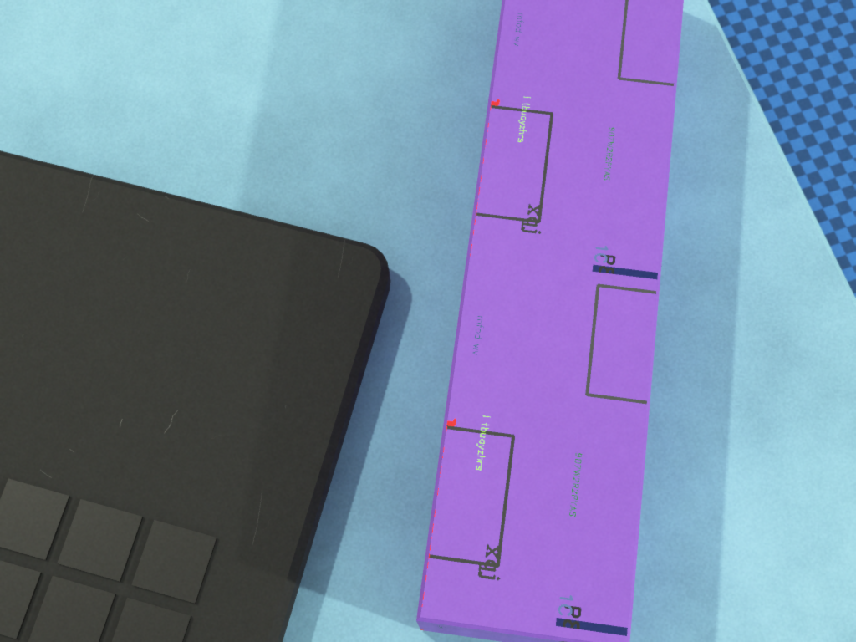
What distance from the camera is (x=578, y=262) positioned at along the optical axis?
0.887ft

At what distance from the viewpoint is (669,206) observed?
318 mm

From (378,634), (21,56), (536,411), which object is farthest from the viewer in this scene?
(21,56)

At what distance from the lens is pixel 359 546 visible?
0.292 m

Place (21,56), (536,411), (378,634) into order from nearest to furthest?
(536,411) → (378,634) → (21,56)

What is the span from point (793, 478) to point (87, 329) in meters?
0.184

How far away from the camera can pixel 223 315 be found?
29.8 cm

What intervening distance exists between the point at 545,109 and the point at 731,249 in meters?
0.069

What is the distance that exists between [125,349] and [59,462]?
0.106 ft

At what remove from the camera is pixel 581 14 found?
29.1 centimetres

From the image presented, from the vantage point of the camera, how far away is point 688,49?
0.333 meters

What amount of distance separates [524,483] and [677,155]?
4.57 inches

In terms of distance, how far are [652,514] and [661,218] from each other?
7.5 centimetres

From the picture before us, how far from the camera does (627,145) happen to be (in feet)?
0.916

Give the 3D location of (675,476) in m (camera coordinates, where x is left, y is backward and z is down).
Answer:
(-0.063, -0.295, 0.040)

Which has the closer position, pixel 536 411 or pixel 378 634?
pixel 536 411

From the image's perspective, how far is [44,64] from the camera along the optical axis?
335 millimetres

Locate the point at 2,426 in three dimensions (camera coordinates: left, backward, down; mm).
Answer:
(106, -290, 26)

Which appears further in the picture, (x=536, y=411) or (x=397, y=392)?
(x=397, y=392)

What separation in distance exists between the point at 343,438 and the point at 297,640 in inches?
2.00

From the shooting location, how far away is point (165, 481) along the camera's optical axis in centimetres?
28.5

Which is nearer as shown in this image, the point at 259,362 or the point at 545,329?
the point at 545,329

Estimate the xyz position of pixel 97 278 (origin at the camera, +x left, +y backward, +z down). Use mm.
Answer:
(86, -302, -11)
